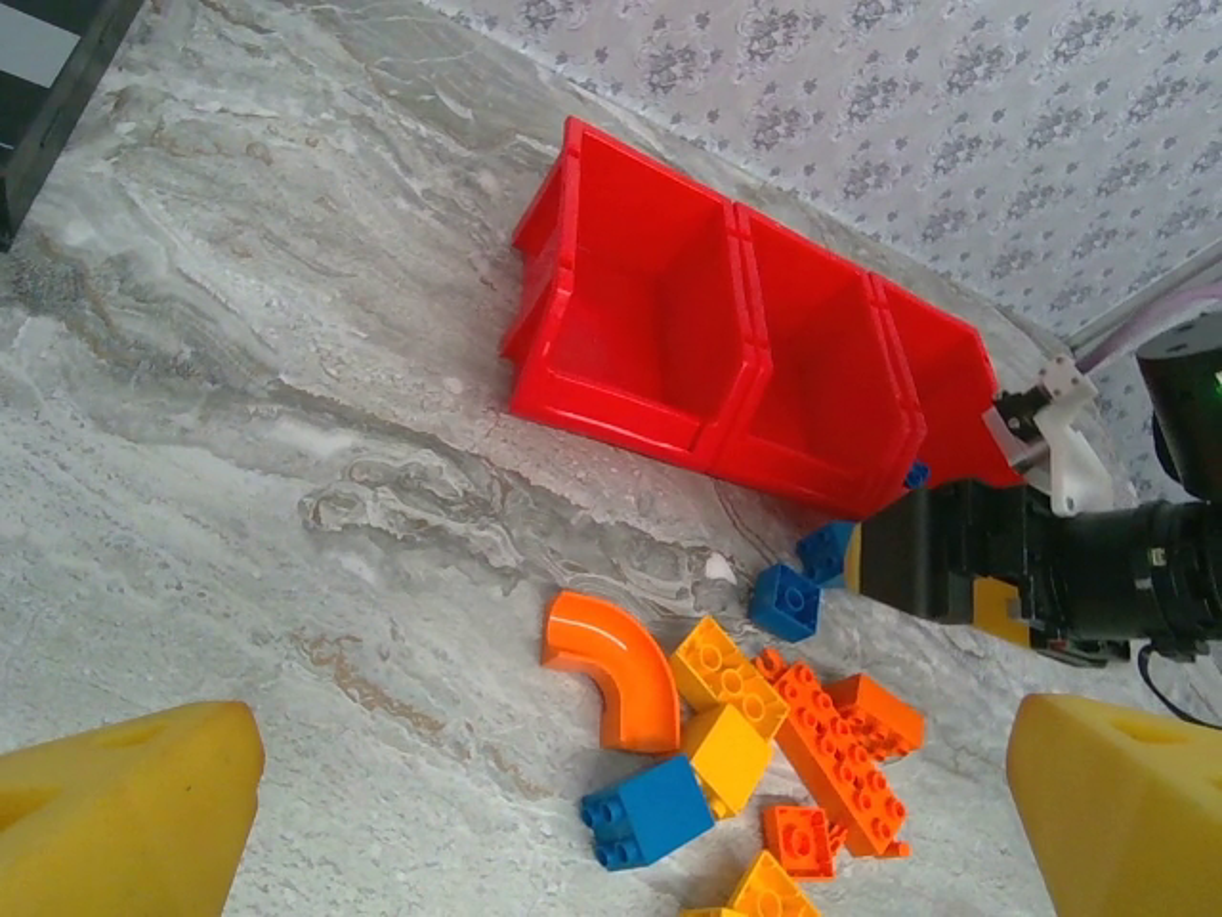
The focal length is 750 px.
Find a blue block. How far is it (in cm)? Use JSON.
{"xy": [655, 810], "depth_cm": 30.3}
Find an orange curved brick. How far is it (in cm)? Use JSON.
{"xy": [592, 639], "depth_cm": 34.6}
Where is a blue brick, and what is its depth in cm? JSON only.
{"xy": [821, 553], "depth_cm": 45.3}
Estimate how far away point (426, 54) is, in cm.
52.3
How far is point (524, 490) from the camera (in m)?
0.386
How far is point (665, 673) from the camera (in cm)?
35.4
